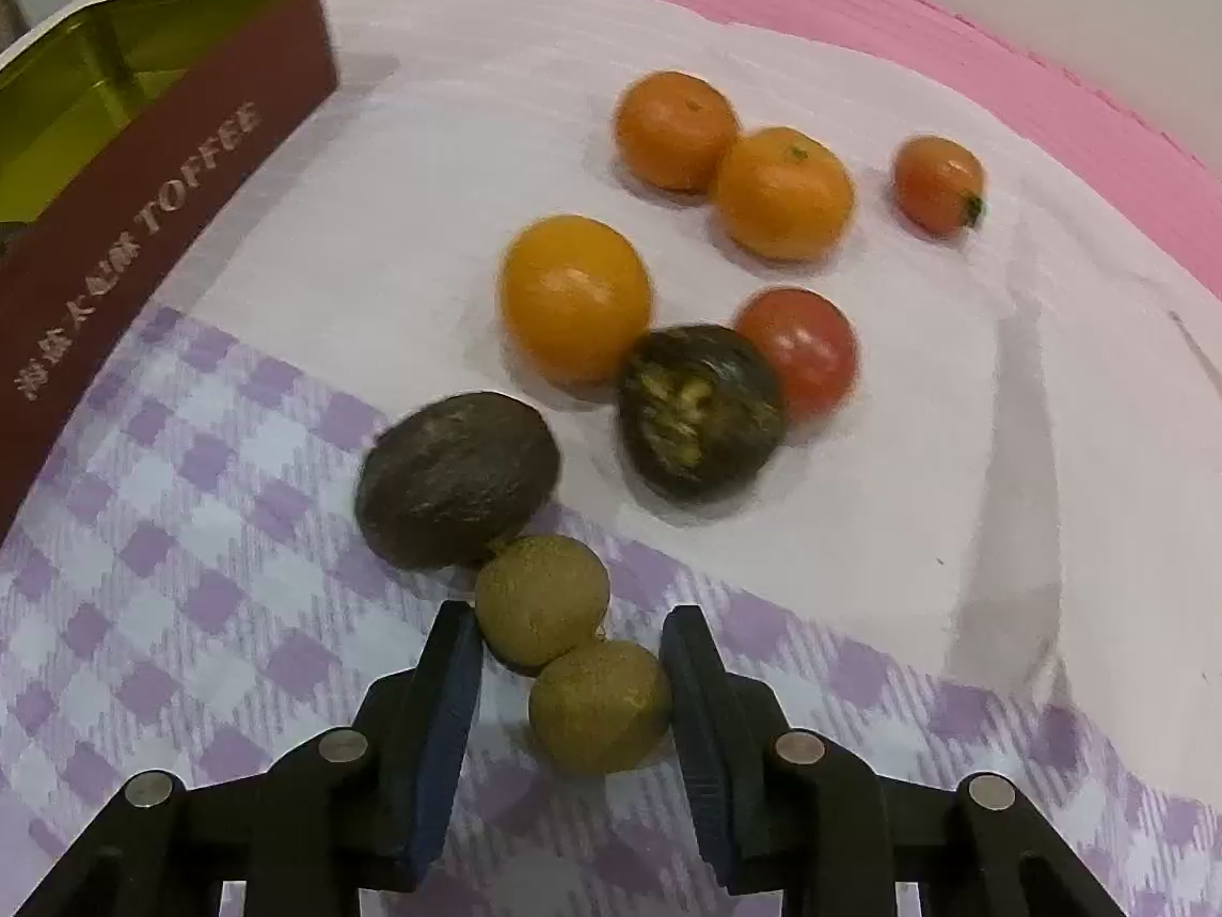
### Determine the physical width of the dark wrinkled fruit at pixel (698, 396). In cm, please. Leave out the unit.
3.3

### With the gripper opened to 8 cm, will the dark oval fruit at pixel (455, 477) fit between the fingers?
Yes

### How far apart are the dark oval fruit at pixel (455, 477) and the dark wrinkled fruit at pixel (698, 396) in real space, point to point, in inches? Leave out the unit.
1.9

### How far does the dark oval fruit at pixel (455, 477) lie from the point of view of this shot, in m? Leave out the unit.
0.113

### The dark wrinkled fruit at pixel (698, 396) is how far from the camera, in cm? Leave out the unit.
12.1

